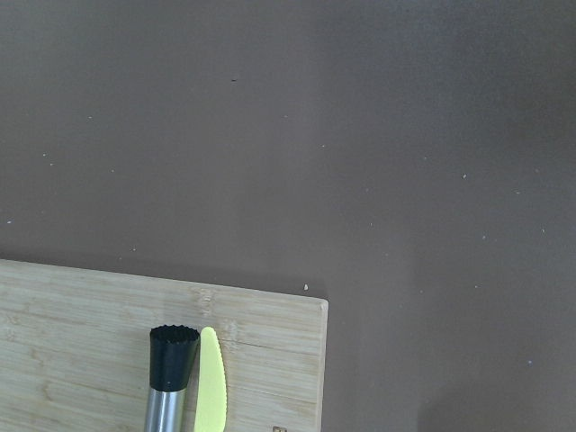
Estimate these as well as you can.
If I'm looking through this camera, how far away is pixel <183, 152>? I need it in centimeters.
The depth is 31.7 centimeters.

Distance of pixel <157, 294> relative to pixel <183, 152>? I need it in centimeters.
They're about 10.7 centimeters apart.

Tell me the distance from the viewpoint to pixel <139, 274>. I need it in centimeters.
I'd say 32.5 centimeters.

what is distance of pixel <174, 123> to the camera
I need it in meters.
Maybe 0.320 meters.

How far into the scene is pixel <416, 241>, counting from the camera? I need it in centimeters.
Roughly 26.8 centimeters from the viewpoint.

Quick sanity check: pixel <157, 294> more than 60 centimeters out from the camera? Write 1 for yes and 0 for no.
0

